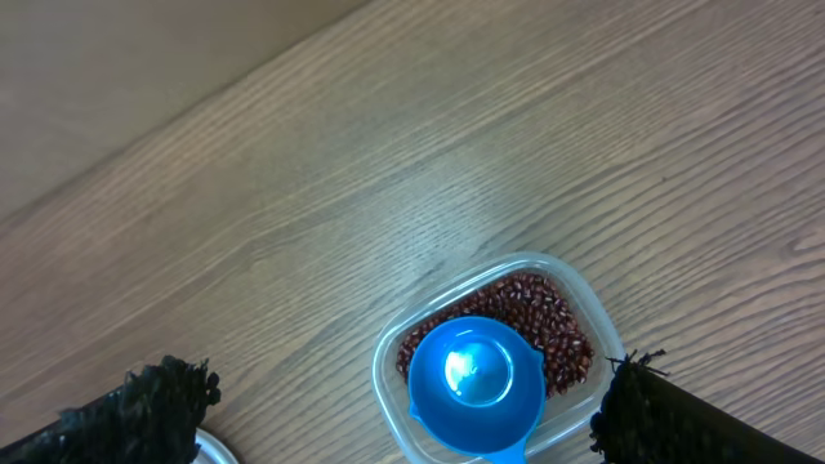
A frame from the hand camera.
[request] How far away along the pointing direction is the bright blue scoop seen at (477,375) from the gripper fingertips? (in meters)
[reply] about 0.162m
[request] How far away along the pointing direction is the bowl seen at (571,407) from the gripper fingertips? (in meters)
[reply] about 0.126m
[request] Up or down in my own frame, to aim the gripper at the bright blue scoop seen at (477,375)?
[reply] down
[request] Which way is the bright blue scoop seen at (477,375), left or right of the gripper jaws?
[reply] right
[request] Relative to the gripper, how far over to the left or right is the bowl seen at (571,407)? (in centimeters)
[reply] 10.5cm right
